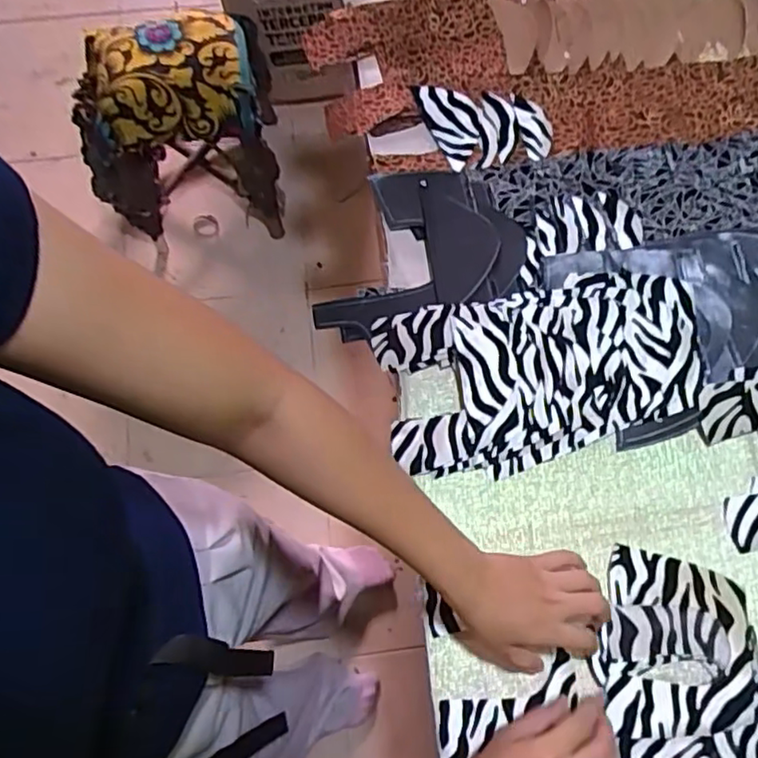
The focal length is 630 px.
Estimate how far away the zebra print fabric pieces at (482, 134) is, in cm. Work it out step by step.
Opposite edges: (421, 120), (552, 135)
Physical size ≈ 13.8 cm
Size in the image = √((552 - 421)² + (135 - 120)²) = 132 px
Distance = focal length × physical size / size in the image = 630 × 13.8 / 132 = 65.9 cm
